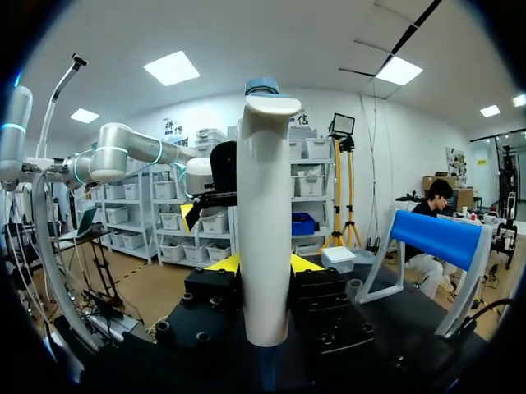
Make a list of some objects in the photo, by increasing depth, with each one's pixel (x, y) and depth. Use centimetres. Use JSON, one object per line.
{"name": "blue plastic bin", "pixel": [302, 224], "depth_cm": 182.0}
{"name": "white storage bin", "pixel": [315, 148], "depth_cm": 186.6}
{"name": "white storage bin", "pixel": [311, 185], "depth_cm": 186.8}
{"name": "white storage bin", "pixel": [296, 145], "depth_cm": 191.4}
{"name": "white storage bin", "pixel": [205, 135], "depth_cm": 192.6}
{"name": "white storage bin", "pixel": [172, 250], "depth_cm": 194.2}
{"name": "white storage bin", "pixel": [217, 223], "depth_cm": 194.3}
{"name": "white storage bin", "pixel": [216, 254], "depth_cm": 197.4}
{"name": "white storage bin", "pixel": [131, 191], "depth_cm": 198.4}
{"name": "white storage bin", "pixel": [162, 190], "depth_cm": 200.0}
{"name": "white storage bin", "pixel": [198, 254], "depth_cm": 200.6}
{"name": "white storage bin", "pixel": [169, 221], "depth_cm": 206.6}
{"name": "white storage bin", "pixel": [133, 240], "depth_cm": 216.6}
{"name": "yellow tripod", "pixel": [344, 238], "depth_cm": 227.2}

